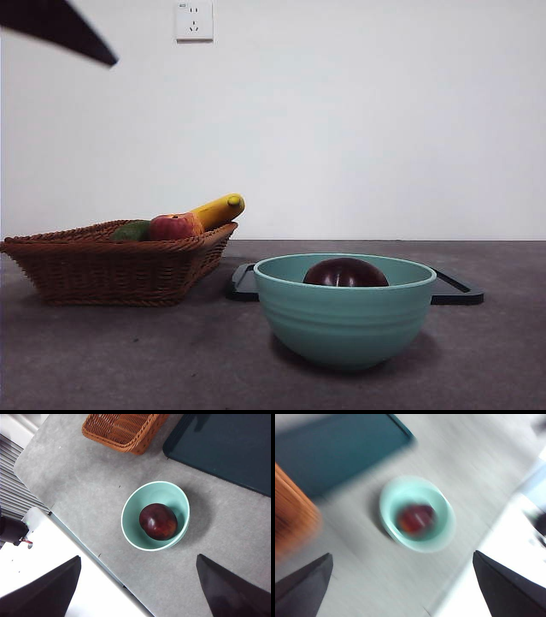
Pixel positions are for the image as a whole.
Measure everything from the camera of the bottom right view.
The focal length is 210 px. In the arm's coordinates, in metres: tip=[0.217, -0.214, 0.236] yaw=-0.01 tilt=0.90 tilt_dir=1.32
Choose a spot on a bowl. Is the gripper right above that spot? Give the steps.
Bowl: pixel (441, 534)
Where the gripper would land: (362, 596)
Gap right in the picture ≈ 0.116 m
Gap up in the picture ≈ 0.094 m
Picture right, in the arm's axes = (cos(yaw), sin(yaw)) = (cos(-0.01), sin(-0.01)) = (1.000, -0.010)
Picture up, in the arm's axes = (-sin(yaw), cos(yaw)) = (0.010, 1.000)
Move = gap right × picture right + gap up × picture up = 0.116 × (1.000, -0.010) + 0.094 × (0.010, 1.000) = (0.117, 0.093) m
Target = tip + move = (0.217, -0.214) + (0.117, 0.093) = (0.334, -0.121) m
Distance to move = √(0.117² + 0.093²) = 0.149 m
Lined up (within 0.02 m)? 0.149 ≥ 0.02, so no
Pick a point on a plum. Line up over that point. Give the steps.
Plum: pixel (414, 519)
Where the gripper would land: (362, 596)
Gap right in the picture ≈ 0.067 m
Gap up in the picture ≈ 0.110 m
Picture right, in the arm's axes = (cos(yaw), sin(yaw)) = (cos(-0.01), sin(-0.01)) = (1.000, -0.010)
Picture up, in the arm's axes = (-sin(yaw), cos(yaw)) = (0.010, 1.000)
Move = gap right × picture right + gap up × picture up = 0.067 × (1.000, -0.010) + 0.110 × (0.010, 1.000) = (0.068, 0.109) m
Target = tip + move = (0.217, -0.214) + (0.068, 0.109) = (0.285, -0.105) m
Distance to move = √(0.068² + 0.109²) = 0.128 m
Lined up to begin with (within 0.02 m)? 0.128 ≥ 0.02, so no
